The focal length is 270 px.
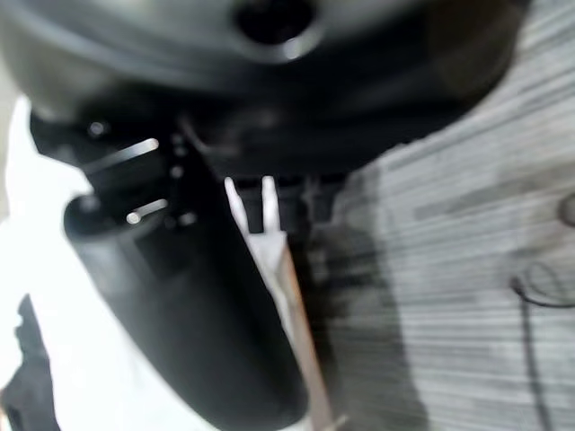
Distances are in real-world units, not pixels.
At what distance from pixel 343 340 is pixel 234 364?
91.3 centimetres

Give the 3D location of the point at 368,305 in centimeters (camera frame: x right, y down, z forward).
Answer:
(24.3, 24.0, 79.7)

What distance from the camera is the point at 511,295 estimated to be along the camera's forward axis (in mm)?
550

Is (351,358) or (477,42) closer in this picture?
(477,42)

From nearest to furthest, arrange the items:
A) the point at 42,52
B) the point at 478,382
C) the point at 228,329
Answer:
the point at 42,52 < the point at 228,329 < the point at 478,382

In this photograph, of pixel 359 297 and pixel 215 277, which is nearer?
pixel 215 277

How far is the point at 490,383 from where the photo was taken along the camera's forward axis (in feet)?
1.968

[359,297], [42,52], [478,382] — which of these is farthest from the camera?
[359,297]

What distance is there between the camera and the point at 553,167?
47.6cm

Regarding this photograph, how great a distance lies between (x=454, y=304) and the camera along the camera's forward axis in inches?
24.87

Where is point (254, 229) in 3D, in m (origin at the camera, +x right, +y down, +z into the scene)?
(-0.018, 0.003, 0.154)

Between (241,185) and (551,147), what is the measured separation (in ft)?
2.017

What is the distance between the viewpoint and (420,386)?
721mm

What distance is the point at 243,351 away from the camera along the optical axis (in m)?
0.064

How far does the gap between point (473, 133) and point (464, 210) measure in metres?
0.161

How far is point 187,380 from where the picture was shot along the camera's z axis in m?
0.064

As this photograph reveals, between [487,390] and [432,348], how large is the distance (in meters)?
0.129

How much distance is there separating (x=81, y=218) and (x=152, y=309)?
2.3 cm

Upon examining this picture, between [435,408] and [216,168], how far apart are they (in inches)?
35.21

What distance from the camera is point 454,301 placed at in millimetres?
631

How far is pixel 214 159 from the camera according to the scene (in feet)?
0.221

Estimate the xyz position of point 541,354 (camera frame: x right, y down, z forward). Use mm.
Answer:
(502, 256, 525)

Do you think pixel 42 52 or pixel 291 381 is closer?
pixel 42 52
